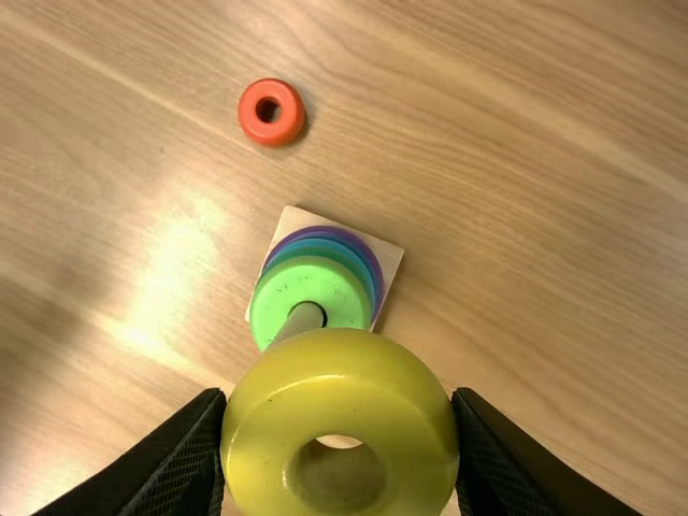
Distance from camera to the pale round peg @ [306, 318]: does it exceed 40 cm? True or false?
false
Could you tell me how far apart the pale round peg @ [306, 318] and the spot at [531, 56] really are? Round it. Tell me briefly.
About 24 cm.
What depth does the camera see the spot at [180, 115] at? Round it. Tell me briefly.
About 29 cm.
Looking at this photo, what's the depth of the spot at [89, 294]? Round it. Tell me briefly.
Roughly 31 cm.
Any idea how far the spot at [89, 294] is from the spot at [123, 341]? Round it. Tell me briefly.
Estimated: 4 cm.
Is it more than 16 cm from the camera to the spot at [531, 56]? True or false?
true
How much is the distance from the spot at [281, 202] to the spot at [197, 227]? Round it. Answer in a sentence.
It comes to 6 cm.
